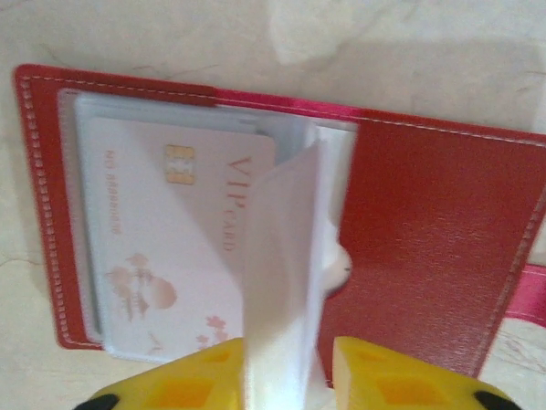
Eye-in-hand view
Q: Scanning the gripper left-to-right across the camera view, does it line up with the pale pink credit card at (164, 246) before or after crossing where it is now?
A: before
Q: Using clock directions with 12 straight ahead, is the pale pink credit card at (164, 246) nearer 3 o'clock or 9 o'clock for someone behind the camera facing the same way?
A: 9 o'clock
